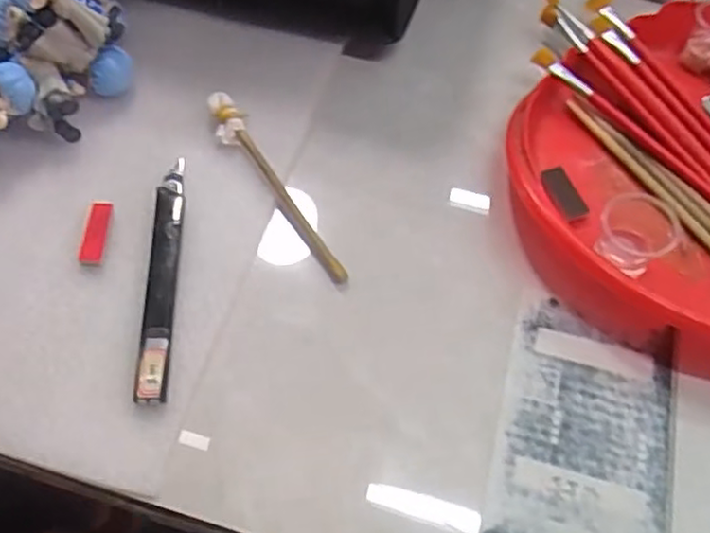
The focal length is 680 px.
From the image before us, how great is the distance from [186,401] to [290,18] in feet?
0.87

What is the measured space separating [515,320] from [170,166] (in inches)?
8.14

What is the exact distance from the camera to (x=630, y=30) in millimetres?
447

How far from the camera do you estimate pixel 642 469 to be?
315 mm

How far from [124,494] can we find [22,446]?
0.165 ft

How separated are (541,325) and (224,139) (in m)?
0.20

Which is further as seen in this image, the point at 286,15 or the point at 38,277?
the point at 286,15

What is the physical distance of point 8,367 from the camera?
322 mm

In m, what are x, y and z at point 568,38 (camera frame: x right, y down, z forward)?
(0.140, -0.150, 0.453)

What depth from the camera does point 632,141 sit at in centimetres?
41.2

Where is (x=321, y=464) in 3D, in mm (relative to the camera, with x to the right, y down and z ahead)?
(-15, 89, 309)

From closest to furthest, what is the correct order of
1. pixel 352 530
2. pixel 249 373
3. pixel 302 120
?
pixel 352 530, pixel 249 373, pixel 302 120

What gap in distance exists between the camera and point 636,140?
16.23 inches

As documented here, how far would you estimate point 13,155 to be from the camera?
15.27 inches

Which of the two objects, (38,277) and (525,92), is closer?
(38,277)

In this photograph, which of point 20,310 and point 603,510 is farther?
point 20,310

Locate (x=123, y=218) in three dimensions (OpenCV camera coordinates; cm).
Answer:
(-12.4, -2.6, 36.5)

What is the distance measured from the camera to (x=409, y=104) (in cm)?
42.8

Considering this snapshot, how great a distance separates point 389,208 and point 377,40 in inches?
4.94

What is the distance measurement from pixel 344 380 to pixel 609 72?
10.26 inches

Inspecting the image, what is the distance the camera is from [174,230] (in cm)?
36.1

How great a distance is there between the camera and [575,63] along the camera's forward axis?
43.3 centimetres

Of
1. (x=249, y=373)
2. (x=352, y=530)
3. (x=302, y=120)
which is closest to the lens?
(x=352, y=530)
